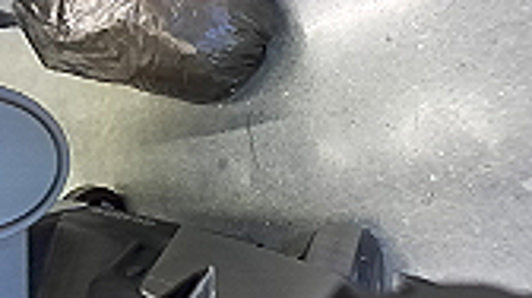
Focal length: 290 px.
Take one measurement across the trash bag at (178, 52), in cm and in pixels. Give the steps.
Real size ≈ 31.9 cm
Edges: (39, 52), (264, 52)
Size in the image = 264 - 39 = 225 px
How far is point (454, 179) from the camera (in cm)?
34.8
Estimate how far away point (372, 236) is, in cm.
34.3
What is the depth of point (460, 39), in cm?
34.5
